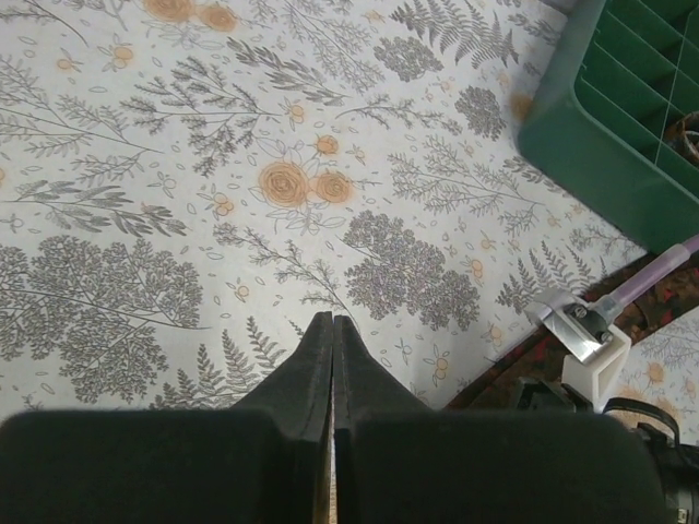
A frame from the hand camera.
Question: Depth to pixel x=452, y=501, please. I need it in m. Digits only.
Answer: 0.030

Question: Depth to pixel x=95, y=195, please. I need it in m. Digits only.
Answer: 0.313

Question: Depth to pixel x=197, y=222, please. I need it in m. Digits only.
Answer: 0.332

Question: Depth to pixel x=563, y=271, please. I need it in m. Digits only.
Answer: 0.444

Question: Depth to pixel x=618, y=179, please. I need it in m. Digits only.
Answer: 0.436

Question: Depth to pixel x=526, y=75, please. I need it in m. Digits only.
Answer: 0.517

